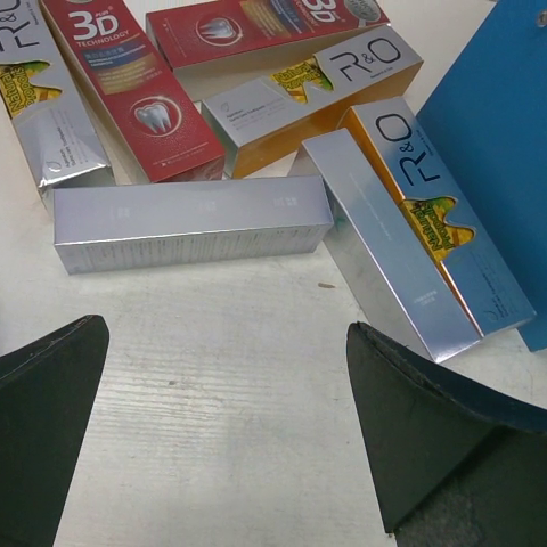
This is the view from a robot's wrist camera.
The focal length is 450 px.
1. with the red box @ column 168, row 137 stationary, does the gripper need to move left to line up with it? Answer yes or no.
Yes
2. For the long silver cardboard toothpaste box @ column 172, row 222 to end up horizontally centred in the image, which way sideways does it need to move?
right
